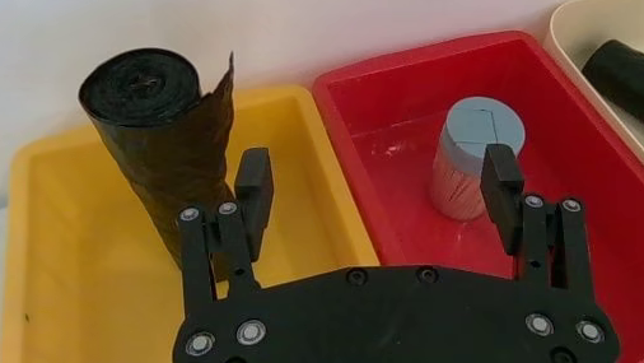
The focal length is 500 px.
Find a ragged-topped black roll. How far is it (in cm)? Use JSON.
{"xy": [161, 135], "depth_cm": 20.2}
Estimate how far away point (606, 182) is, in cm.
35.0
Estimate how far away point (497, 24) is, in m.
0.414
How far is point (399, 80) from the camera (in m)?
0.387
